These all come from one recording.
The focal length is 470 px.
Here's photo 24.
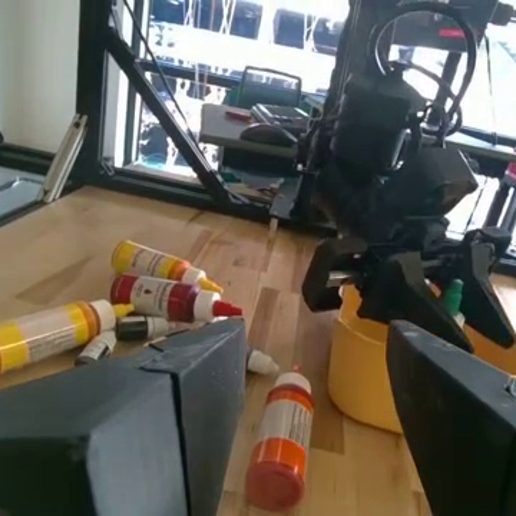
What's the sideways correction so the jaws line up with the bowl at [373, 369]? Right 5.7 centimeters.
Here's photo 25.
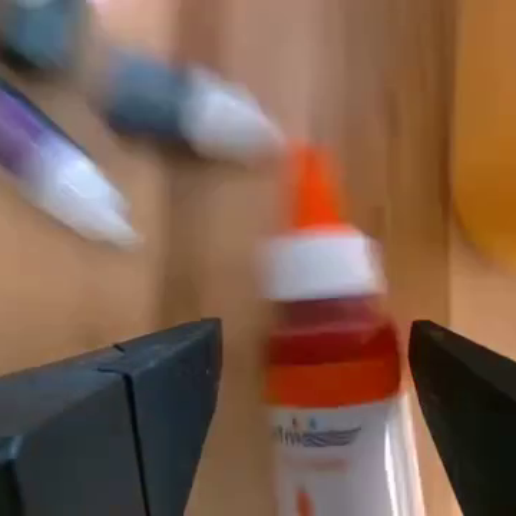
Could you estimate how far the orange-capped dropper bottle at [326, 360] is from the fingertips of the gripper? 1.3 centimeters.
